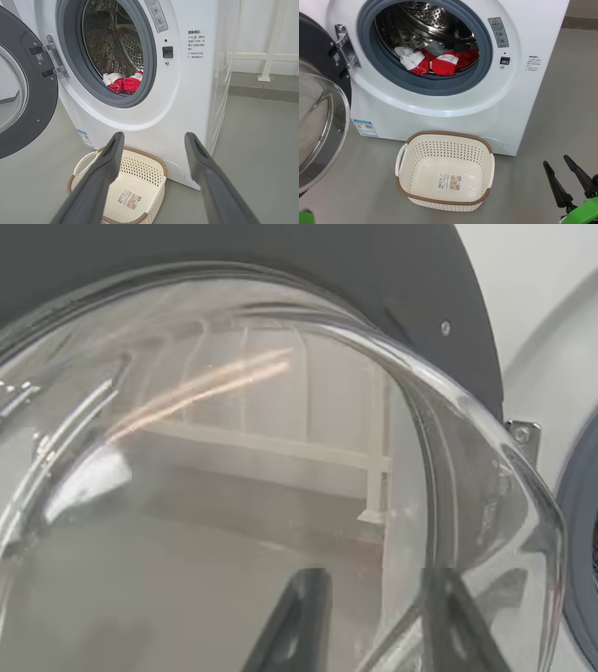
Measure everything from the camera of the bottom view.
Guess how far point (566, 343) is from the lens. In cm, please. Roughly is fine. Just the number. 42
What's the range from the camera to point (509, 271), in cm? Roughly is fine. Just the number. 41
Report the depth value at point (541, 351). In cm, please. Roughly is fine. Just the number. 42
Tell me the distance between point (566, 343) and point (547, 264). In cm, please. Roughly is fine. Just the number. 6
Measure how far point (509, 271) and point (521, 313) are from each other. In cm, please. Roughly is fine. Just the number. 3
